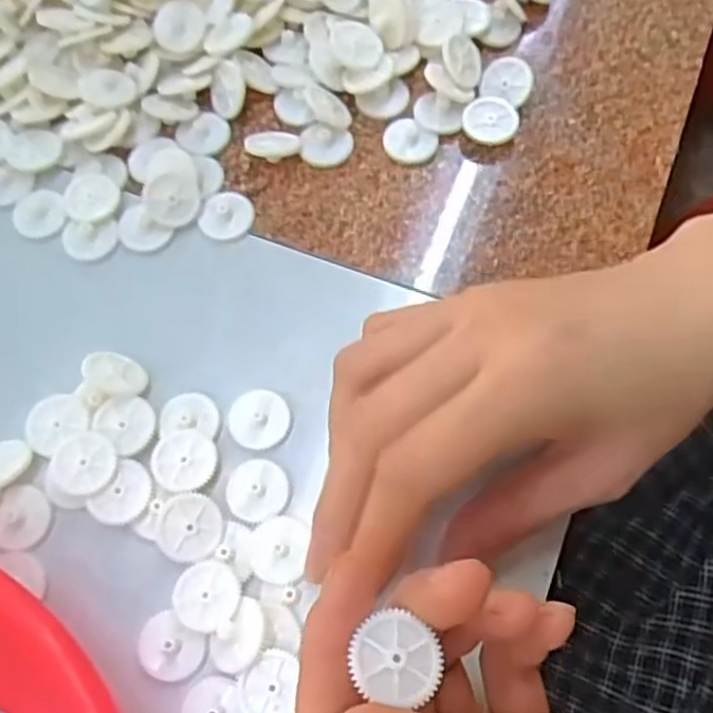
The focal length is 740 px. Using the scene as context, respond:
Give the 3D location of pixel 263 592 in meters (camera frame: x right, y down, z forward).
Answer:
(-0.030, 0.076, 0.235)

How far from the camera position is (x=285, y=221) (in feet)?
0.95

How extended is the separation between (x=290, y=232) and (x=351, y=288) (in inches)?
1.36

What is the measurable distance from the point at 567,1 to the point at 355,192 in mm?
134

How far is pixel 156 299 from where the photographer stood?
0.28 metres

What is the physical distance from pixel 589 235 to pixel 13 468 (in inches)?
8.90

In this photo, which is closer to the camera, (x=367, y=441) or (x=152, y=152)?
(x=367, y=441)

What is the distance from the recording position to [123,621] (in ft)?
0.77

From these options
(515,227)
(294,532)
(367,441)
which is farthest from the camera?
(515,227)

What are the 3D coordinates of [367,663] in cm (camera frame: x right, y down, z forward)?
(0.3, 7.1, 17.0)

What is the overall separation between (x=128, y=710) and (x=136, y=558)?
45mm

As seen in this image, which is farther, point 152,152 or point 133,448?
point 152,152

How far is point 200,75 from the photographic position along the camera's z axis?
30.3cm

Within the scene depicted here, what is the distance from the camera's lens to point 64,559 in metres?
0.24

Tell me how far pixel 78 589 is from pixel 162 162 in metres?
0.16

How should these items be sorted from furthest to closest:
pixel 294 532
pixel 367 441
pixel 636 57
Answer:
pixel 636 57 > pixel 294 532 > pixel 367 441

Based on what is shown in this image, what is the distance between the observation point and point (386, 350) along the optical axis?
0.22 m

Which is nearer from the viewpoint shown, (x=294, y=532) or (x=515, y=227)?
(x=294, y=532)

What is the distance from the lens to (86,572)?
242mm

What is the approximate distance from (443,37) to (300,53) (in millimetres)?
60

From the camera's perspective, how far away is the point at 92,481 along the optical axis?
0.24 metres

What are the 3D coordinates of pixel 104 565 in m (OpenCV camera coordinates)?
(-0.083, 0.069, 0.242)

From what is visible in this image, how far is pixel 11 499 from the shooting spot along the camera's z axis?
0.808 ft
